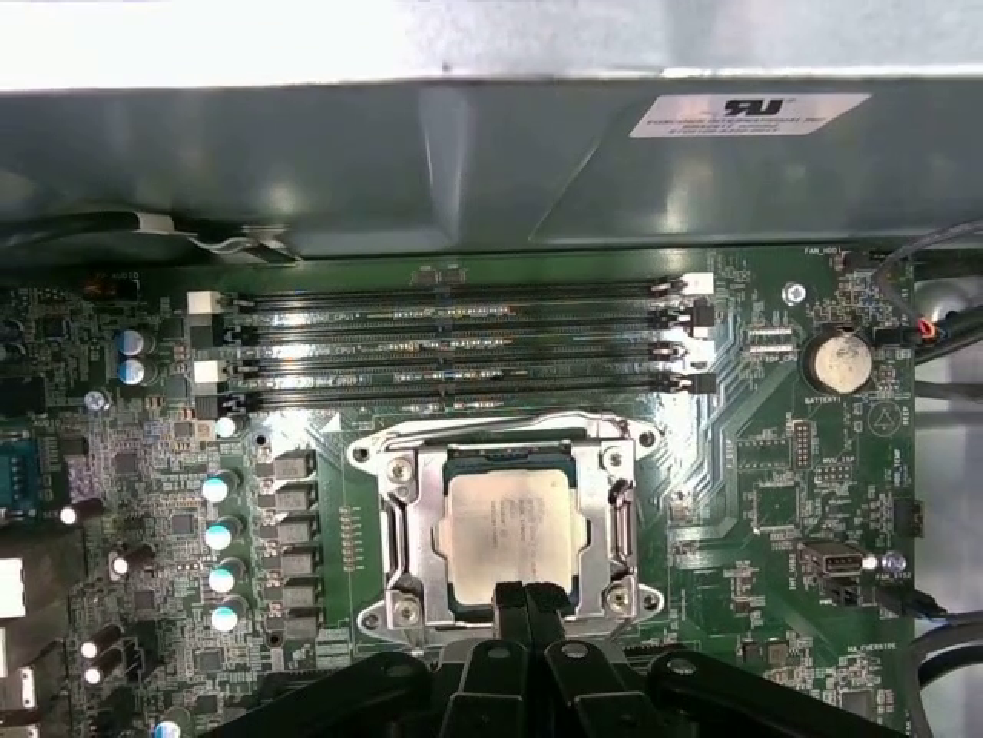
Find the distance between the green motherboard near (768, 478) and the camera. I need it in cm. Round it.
The camera is 21 centimetres from the green motherboard near (768, 478).
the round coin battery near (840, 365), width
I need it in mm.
It measures about 24 millimetres.
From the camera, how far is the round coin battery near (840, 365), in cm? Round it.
20 centimetres or so.
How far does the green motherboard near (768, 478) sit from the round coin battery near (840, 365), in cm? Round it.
Around 4 centimetres, point to point.
